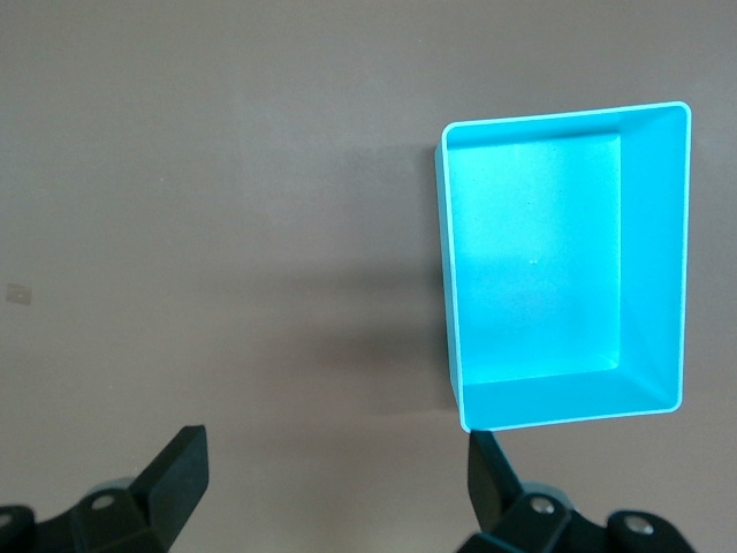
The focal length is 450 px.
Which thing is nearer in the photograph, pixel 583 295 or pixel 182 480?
pixel 182 480

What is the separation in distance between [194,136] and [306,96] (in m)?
0.139

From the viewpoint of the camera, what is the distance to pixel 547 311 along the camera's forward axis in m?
0.559

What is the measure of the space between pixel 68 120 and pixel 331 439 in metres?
0.497

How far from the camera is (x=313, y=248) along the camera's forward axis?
0.539 metres

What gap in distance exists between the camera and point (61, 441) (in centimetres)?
57.3

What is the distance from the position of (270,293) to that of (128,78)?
0.292 meters

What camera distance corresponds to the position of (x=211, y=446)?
57.9cm

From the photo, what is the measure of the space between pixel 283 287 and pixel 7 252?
1.094ft

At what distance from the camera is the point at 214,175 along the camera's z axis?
20.56 inches

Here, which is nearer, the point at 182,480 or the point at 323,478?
the point at 182,480

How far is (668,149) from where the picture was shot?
0.456 m

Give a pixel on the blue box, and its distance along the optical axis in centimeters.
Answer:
(651, 265), 50.1 centimeters

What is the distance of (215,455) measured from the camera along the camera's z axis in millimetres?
581

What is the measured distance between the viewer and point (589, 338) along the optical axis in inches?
22.30

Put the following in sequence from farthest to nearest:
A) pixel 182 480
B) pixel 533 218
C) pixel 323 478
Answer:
pixel 323 478
pixel 533 218
pixel 182 480

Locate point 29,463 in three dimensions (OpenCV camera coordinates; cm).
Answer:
(-44.6, 24.2, 57.6)

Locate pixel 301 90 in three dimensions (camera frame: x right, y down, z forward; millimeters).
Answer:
(-80, -215, 509)
